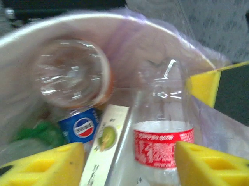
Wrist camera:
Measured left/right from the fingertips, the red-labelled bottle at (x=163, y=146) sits 3.1cm right.
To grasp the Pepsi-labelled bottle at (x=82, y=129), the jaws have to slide left.
